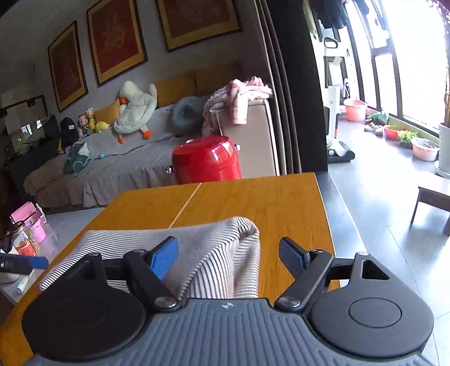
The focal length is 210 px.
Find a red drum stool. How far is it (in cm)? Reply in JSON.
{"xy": [208, 160], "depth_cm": 72.7}
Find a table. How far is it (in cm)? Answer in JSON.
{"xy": [267, 202], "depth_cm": 38.1}
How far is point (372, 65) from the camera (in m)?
2.32
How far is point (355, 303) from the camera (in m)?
0.05
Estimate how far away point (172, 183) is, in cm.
115.8
